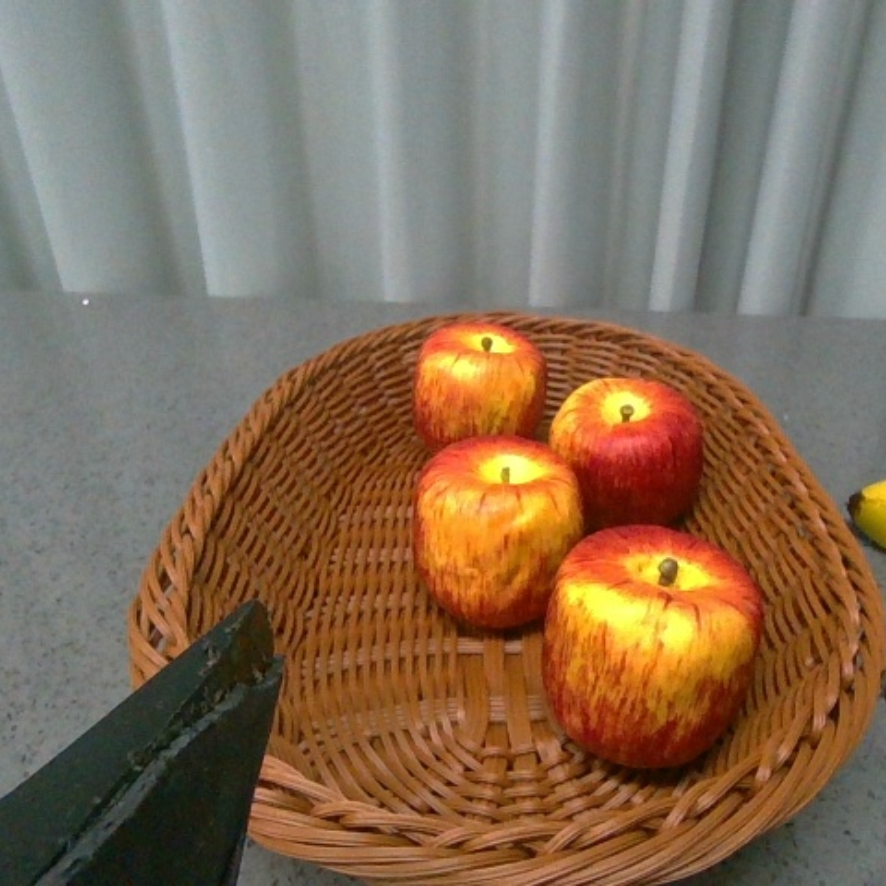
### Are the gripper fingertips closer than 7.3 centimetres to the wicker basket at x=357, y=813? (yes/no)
no

